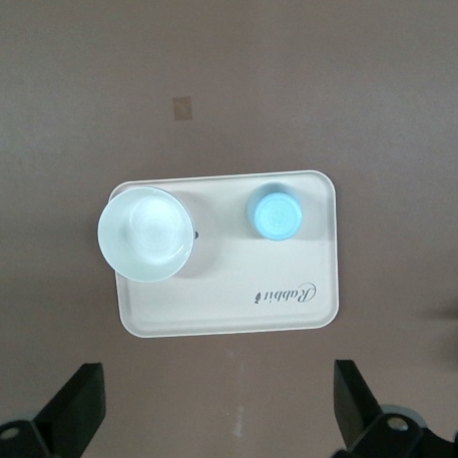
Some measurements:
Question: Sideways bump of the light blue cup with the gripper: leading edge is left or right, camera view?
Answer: Right.

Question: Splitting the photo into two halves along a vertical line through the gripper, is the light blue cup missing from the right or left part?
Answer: Left.

